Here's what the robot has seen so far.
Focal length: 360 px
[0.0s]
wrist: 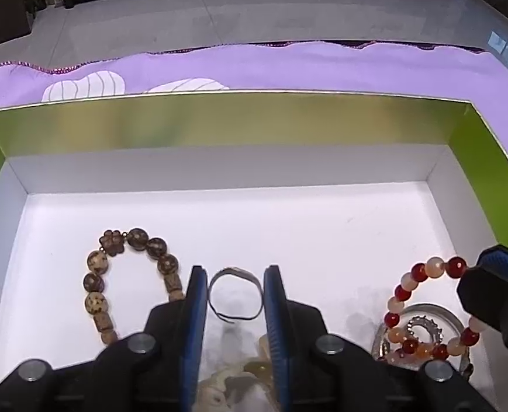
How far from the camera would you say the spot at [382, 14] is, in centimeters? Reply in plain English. Around 145.6 cm.
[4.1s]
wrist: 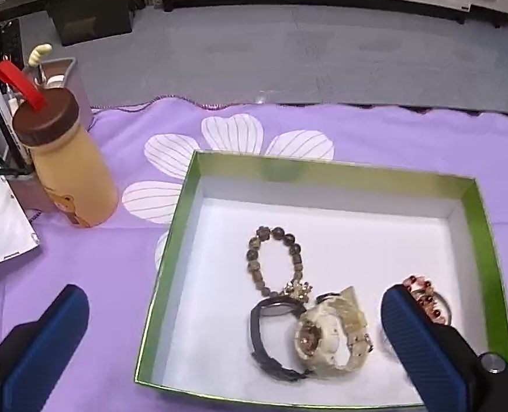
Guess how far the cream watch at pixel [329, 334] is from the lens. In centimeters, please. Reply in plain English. That's 24.5 cm.
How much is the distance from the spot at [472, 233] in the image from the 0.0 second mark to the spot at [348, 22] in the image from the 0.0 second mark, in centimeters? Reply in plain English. Straight line: 144.2 cm.
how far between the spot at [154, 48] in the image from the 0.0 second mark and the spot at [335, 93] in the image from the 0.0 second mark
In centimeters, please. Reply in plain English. About 113.6 cm apart.
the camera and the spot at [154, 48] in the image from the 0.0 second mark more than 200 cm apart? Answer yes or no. no
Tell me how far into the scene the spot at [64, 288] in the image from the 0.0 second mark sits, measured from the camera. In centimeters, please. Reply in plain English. It's roughly 17.0 cm from the lens.
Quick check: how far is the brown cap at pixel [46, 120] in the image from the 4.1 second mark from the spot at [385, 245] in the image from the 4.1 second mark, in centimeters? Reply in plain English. I get 33.3 cm.
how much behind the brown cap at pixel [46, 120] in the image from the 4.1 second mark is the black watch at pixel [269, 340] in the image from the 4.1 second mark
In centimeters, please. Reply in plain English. Depth difference is 4.2 cm.
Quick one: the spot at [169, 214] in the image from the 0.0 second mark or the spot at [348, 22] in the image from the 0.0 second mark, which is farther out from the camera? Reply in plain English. The farther one is the spot at [348, 22] in the image from the 0.0 second mark.
